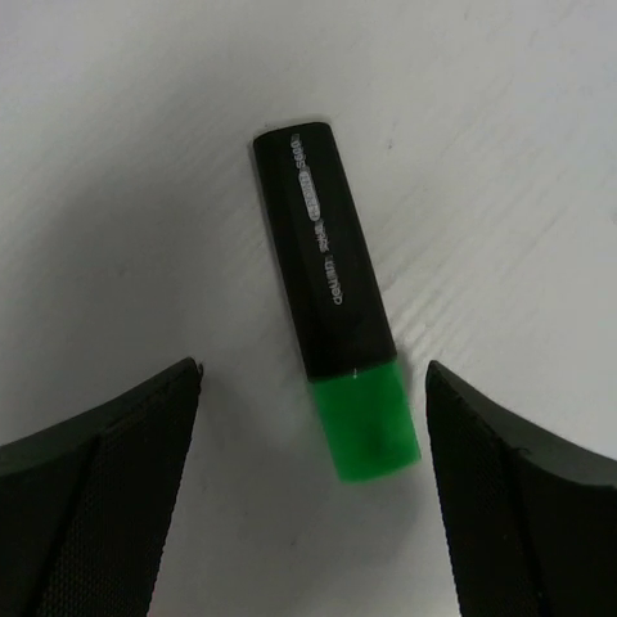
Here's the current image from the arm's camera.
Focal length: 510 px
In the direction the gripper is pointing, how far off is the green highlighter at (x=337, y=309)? 0.010 m
